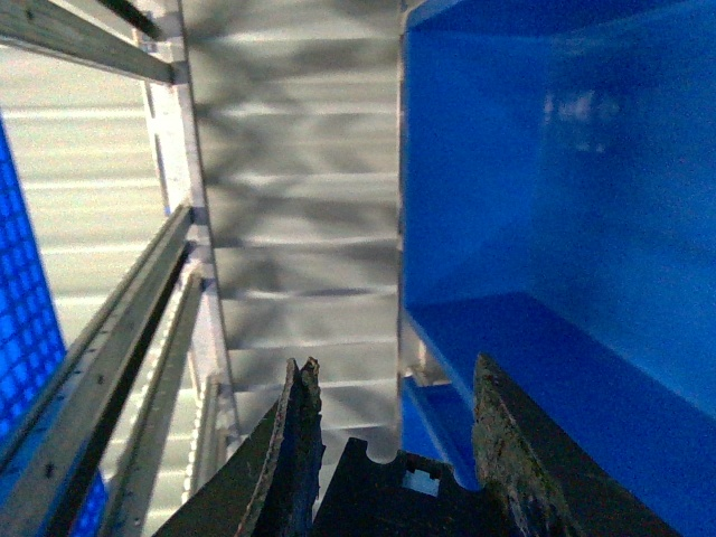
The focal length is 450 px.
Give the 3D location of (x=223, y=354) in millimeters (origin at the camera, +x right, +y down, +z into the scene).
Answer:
(-395, 236, 1305)

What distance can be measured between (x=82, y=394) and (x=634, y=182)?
1.761 feet

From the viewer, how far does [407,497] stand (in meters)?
0.084

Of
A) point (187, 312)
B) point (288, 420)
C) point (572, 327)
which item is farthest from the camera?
point (187, 312)

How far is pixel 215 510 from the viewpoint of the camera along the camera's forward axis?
0.061 metres

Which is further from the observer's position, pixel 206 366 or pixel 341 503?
pixel 206 366

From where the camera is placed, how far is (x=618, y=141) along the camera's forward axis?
44.3 cm

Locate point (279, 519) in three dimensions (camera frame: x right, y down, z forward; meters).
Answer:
(-0.011, 0.035, 0.062)

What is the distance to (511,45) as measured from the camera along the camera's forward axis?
0.501 m

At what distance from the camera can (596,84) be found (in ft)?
1.506

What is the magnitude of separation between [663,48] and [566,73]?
0.117 metres

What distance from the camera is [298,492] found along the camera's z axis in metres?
0.072

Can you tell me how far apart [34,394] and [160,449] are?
251 mm

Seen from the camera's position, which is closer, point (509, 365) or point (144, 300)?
point (509, 365)

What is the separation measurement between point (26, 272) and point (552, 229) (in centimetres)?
55.5

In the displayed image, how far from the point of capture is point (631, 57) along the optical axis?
0.419 m

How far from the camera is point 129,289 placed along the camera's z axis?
22.47 inches

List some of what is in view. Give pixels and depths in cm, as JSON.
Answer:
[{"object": "blue bin wall", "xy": [558, 169], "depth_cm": 52.3}]
